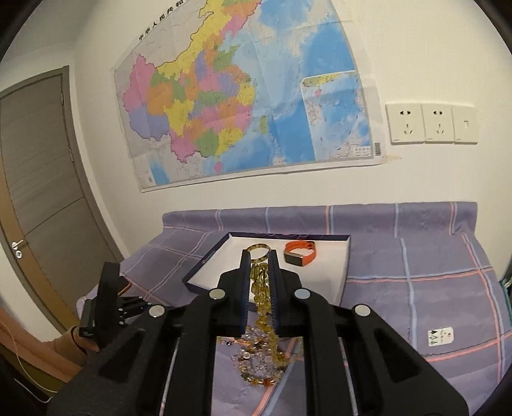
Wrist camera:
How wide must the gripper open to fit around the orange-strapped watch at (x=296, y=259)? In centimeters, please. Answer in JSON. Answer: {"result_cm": 6.4}
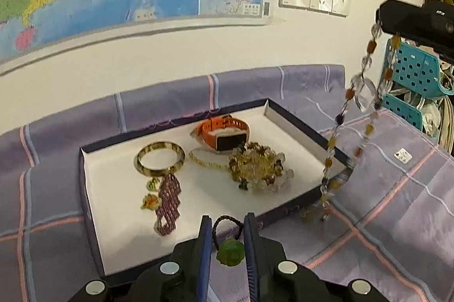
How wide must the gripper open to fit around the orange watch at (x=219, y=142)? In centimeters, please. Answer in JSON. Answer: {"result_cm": 7.2}
